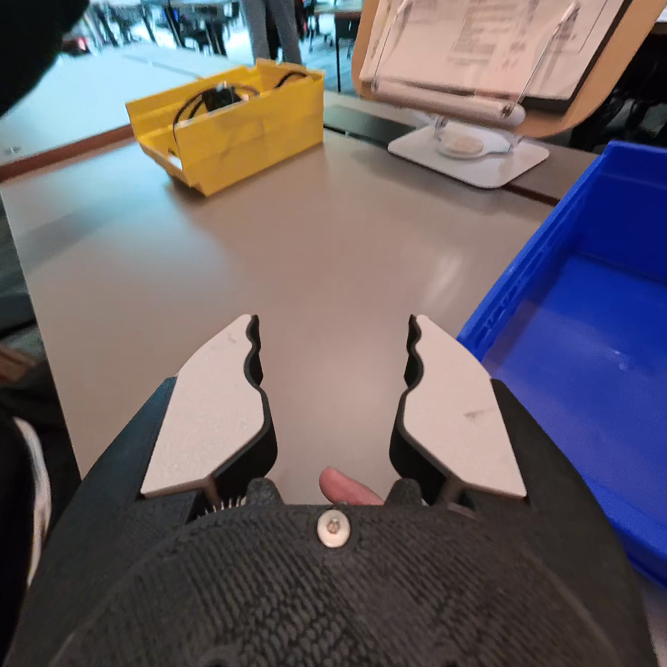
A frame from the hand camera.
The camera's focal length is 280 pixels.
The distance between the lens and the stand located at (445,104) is 34.5 centimetres.
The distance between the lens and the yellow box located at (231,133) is 43.3 centimetres.
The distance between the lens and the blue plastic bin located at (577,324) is 26.1 centimetres.
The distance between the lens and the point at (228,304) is 31.9 centimetres.
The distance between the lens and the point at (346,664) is 3.7 centimetres.
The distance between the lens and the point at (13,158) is 59.4 centimetres.
